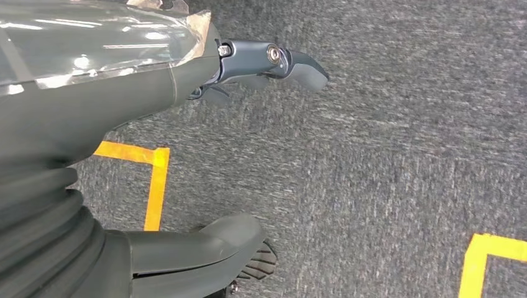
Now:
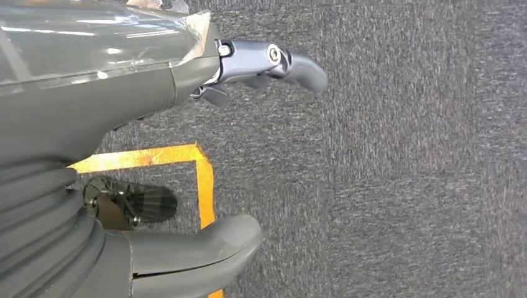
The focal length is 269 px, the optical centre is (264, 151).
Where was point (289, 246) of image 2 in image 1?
out of view
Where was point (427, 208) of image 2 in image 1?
out of view
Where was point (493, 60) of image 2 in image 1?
out of view
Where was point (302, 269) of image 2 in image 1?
out of view
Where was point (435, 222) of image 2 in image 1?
out of view
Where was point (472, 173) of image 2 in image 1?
out of view
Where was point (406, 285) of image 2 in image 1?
out of view
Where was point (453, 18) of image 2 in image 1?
out of view
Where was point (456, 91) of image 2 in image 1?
out of view
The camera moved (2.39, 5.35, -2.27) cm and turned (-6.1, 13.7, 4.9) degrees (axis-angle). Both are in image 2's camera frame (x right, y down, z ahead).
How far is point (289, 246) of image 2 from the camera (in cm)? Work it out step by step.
Same point in image 1: out of view, so can't triangulate
Estimated depth ≈ 56.2 cm
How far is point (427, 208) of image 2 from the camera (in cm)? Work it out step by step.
Same point in image 1: out of view, so can't triangulate
Estimated depth ≈ 61.7 cm
